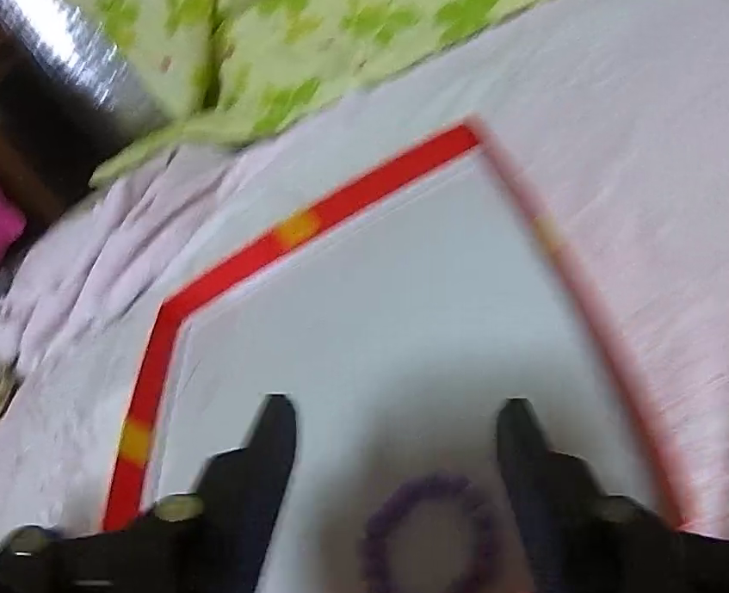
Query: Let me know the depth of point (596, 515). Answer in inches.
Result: 3.0 inches
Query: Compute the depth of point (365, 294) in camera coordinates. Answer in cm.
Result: 29.3 centimetres
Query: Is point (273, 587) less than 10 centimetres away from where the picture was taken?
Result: No
